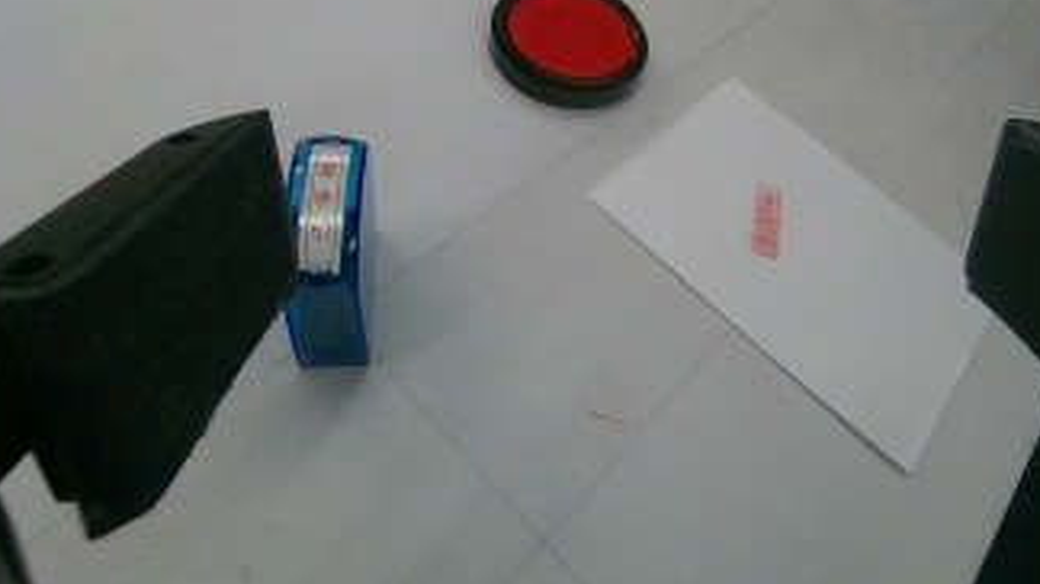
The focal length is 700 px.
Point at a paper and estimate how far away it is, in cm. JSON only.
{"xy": [816, 264], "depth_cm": 27.5}
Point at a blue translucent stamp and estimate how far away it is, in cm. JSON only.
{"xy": [332, 162], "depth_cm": 18.7}
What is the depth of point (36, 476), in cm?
18.0
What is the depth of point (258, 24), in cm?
27.8
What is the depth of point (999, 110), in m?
0.359
